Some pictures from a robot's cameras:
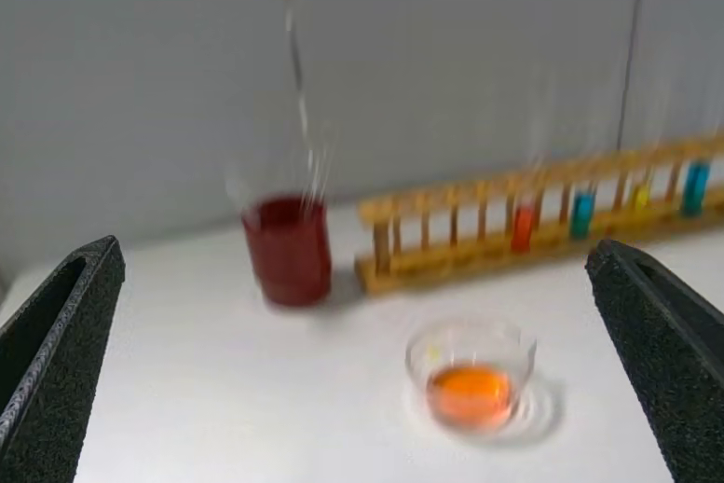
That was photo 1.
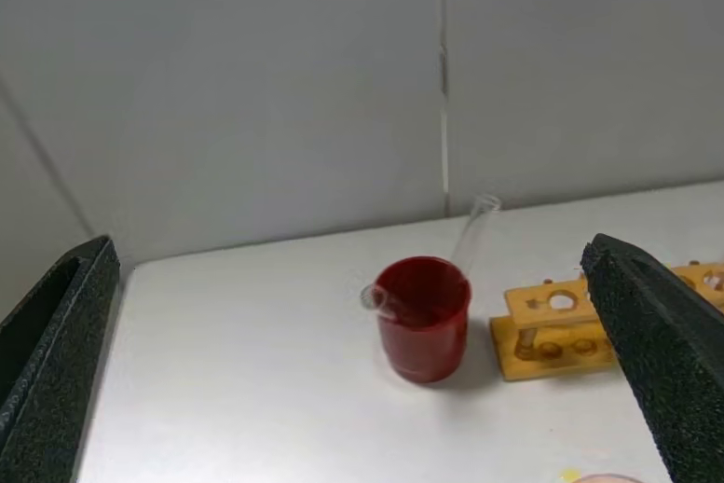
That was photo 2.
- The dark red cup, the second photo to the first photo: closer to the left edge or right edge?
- Left edge
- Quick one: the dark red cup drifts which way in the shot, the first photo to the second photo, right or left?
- Right
